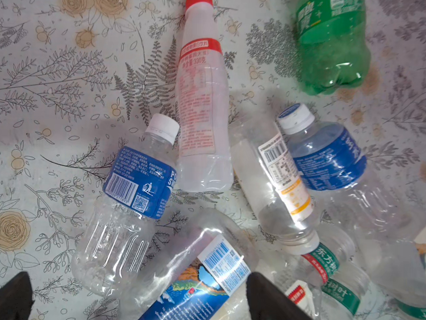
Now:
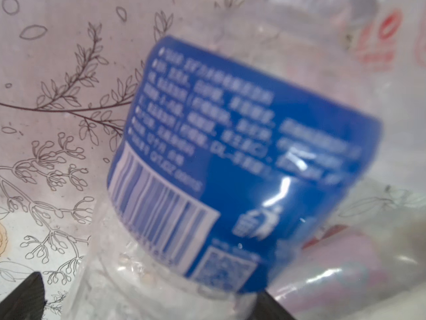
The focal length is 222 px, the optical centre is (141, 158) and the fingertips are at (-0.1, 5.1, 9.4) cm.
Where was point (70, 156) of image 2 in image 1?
[76, 188]
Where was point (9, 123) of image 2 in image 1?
[53, 170]
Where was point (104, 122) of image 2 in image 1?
[95, 174]
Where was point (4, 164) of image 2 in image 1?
[43, 190]
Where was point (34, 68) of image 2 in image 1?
[71, 150]
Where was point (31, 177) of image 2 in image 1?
[55, 197]
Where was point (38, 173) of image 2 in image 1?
[59, 196]
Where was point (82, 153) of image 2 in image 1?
[83, 187]
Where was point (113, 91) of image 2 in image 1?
[101, 162]
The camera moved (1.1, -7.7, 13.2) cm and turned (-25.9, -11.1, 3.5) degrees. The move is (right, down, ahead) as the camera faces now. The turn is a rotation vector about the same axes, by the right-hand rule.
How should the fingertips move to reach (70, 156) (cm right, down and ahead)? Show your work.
Same point in image 1: (76, 188)
Lens distortion: small
Corrected for the turn = (76, 188) rotated by (25.9, 11.1, -3.5) degrees = (119, 88)
Shift in y = 88 - 156 = -68 px
Pixels from centre = 88 - 158 = -70 px
Depth = (focal length * move down - pixels from centre * move ahead) / shift = (222 * (-7.7) - (-70) * 13.2) / (-68) = (-1709.4 - (-924)) / (-68) = -785.4 / (-68) = 11.5 cm
Right of the camera = (x - centre x) * depth / focal length = (70 - 141) * 11.5 / 222 = -3.7 cm
Down from the camera = (y - centre y) * depth / focal length = (156 - 158) * 11.5 / 222 = -0.1 cm
From the fingertips = (right, down, depth) - fingertips = (-3.7, -0.1, 11.5) - (-0.1, 5.1, 9.4) = (-3.6, -5.2, 2.1) cm
Between the fingers? no
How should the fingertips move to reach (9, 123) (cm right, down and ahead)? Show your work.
Same point in image 1: (53, 170)
Lens distortion: small
Corrected for the turn = (53, 170) rotated by (25.9, 11.1, -3.5) degrees = (93, 71)
Shift in x = 93 - 9 = 84 px
Pixels from centre = 93 - 141 = -48 px
Depth = (focal length * move right - pixels from centre * move ahead) / shift = (222 * 1.1 - (-48) * 13.2) / 84 = (244.2 - (-633.6)) / 84 = 877.8 / 84 = 10.4 cm
Right of the camera = (x - centre x) * depth / focal length = (9 - 141) * 10.4 / 222 = -6.2 cm
Down from the camera = (y - centre y) * depth / focal length = (123 - 158) * 10.4 / 222 = -1.6 cm
From the fingertips = (right, down, depth) - fingertips = (-6.2, -1.6, 10.4) - (-0.1, 5.1, 9.4) = (-6.1, -6.7, 1.0) cm
Between the fingers? no
